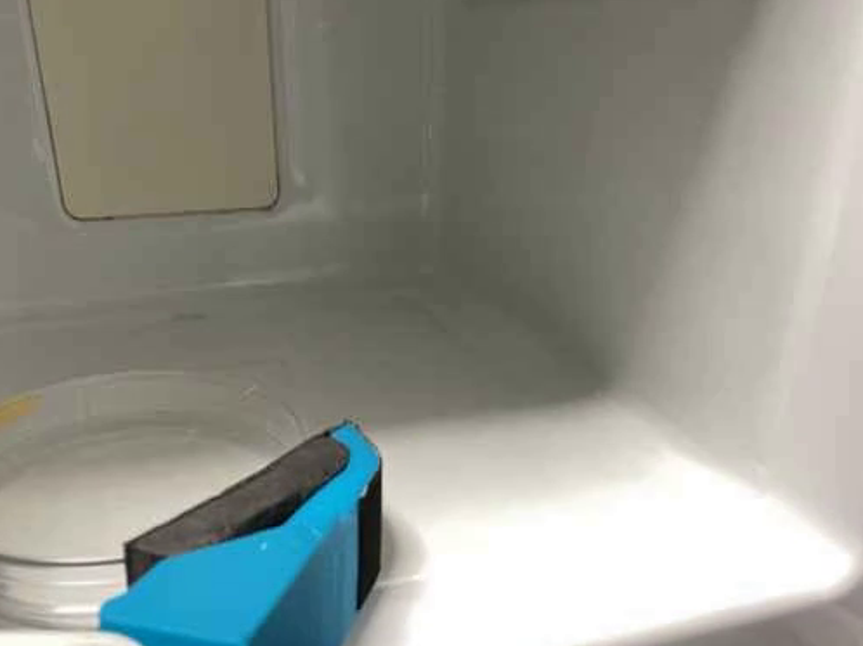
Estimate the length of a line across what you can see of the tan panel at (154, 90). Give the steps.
Real size ~ 10.1 cm
Edges: (44, 97), (272, 84)
Apparent size = sqrt((272 - 44)**2 + (97 - 84)**2) = 228 px
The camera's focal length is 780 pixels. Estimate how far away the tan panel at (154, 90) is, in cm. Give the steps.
Depth = focal length * real size / apparent size = 780 * 10.1 / 228 = 34.6 cm
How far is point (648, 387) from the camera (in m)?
0.247
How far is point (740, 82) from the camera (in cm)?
19.1
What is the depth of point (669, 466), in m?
0.220
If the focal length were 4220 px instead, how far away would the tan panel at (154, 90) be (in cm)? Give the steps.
Depth = focal length * real size / apparent size = 4220 * 10.1 / 228 = 186.9 cm
